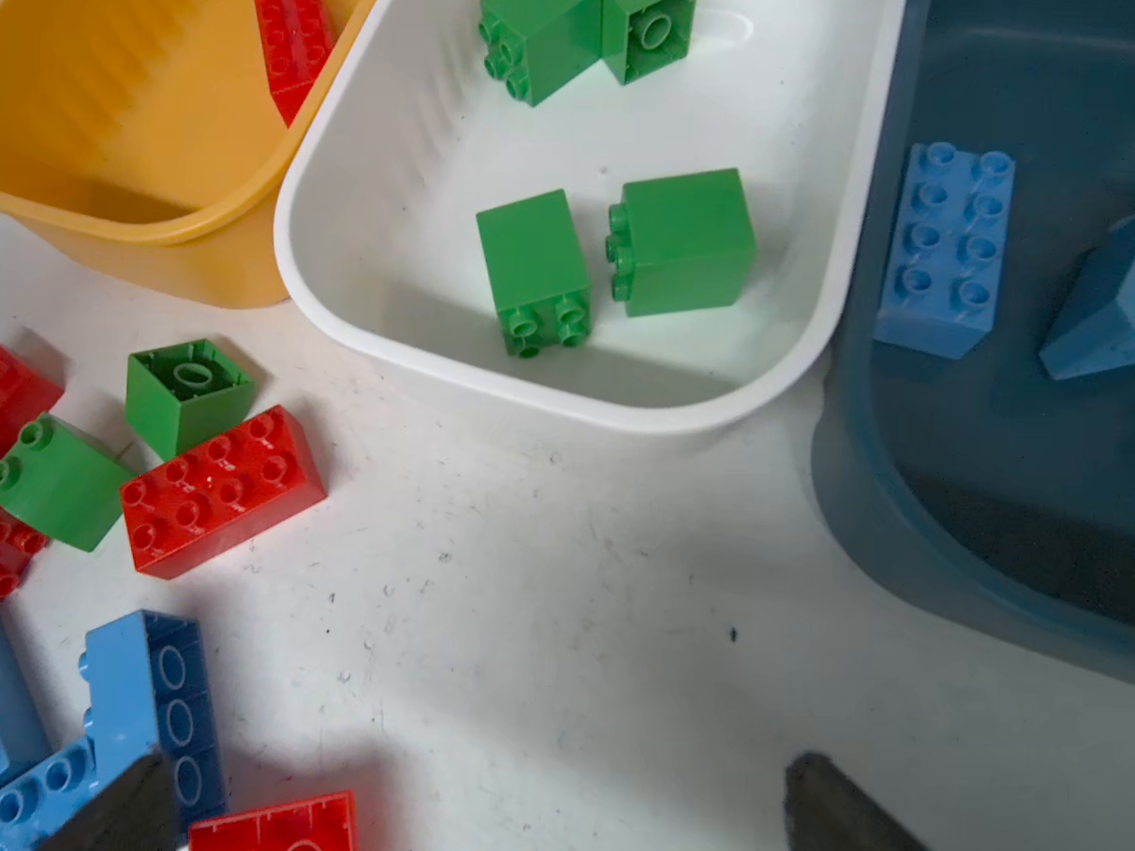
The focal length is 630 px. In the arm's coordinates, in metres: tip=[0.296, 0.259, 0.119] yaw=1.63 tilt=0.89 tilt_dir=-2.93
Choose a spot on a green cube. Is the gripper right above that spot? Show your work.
Green cube: pixel (537, 268)
Where the gripper would land: (539, 748)
Gap right in the picture ≈ 0.009 m
Gap up in the picture ≈ 0.136 m
Picture right, in the arm's axes = (cos(yaw), sin(yaw)) = (cos(1.63), sin(1.63)) = (-0.059, 0.998)
Picture up, in the arm's axes = (-sin(yaw), cos(yaw)) = (-0.998, -0.059)
Move = gap right × picture right + gap up × picture up = 0.009 × (-0.059, 0.998) + 0.136 × (-0.998, -0.059) = (-0.136, 0.001) m
Goal = tip + move = (0.296, 0.259) + (-0.136, 0.001) = (0.160, 0.260) m
Distance to move = √((-0.136)² + 0.001²) = 0.136 m
Lined up (within 0.02 m)? 0.136 ≥ 0.02, so no
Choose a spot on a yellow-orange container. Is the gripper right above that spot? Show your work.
Yellow-orange container: pixel (100, 116)
Where the gripper would land: (539, 748)
Gap right in the picture ≈ -0.195 m
Gap up in the picture ≈ 0.255 m
Picture right, in the arm's axes = (cos(yaw), sin(yaw)) = (cos(1.63), sin(1.63)) = (-0.059, 0.998)
Picture up, in the arm's axes = (-sin(yaw), cos(yaw)) = (-0.998, -0.059)
Move = gap right × picture right + gap up × picture up = -0.195 × (-0.059, 0.998) + 0.255 × (-0.998, -0.059) = (-0.243, -0.210) m
Goal = tip + move = (0.296, 0.259) + (-0.243, -0.210) = (0.053, 0.049) m
Distance to move = √((-0.243)² + (-0.210)²) = 0.321 m
Lined up (within 0.02 m)? 0.321 ≥ 0.02, so no
